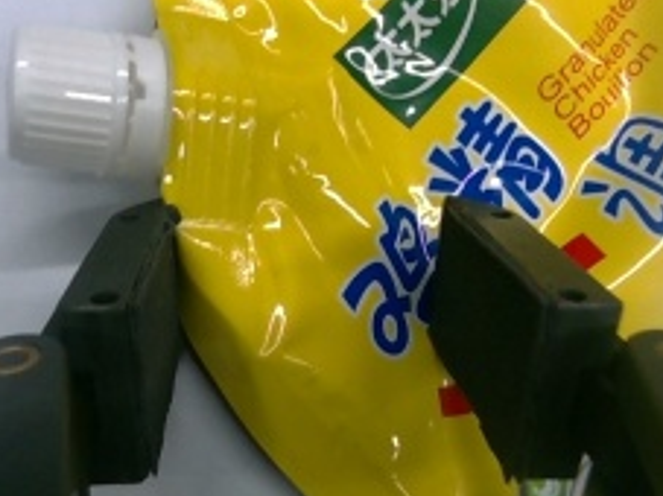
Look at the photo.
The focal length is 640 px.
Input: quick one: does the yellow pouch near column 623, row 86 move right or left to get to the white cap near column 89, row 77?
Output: left
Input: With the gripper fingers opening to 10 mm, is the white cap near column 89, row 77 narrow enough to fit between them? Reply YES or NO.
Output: NO
